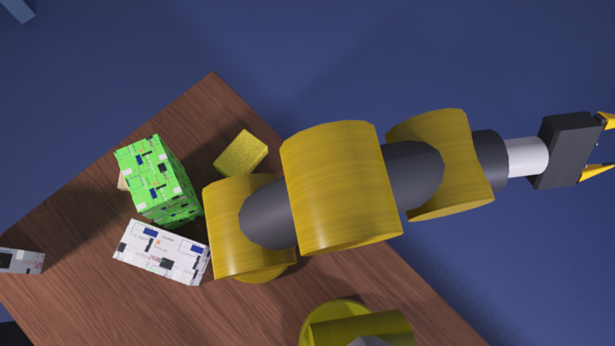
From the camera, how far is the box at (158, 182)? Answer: about 540 mm
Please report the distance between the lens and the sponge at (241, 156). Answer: about 693 mm
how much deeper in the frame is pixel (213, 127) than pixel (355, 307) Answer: about 105 mm
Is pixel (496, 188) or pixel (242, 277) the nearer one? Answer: pixel (496, 188)
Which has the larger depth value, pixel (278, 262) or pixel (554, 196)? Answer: pixel (554, 196)
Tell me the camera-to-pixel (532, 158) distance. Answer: about 470 mm
